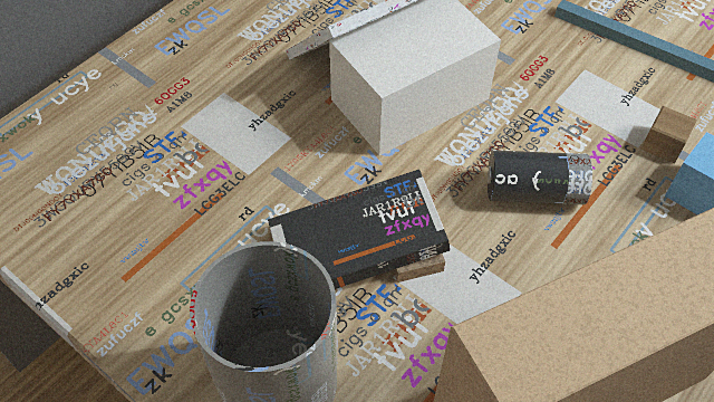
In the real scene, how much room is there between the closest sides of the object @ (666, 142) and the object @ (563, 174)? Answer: 52 millimetres
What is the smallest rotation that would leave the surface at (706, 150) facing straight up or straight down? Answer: 0 deg
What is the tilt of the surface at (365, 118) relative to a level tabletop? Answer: 90 deg
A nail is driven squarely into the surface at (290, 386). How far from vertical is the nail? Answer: 90 deg
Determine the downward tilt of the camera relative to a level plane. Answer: 55 deg
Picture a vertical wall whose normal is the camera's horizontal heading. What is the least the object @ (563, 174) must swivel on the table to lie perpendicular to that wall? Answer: 87 deg
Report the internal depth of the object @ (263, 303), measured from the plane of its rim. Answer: 90 millimetres
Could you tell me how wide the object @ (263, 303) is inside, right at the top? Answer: 63 millimetres
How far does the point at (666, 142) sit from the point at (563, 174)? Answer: 87 millimetres
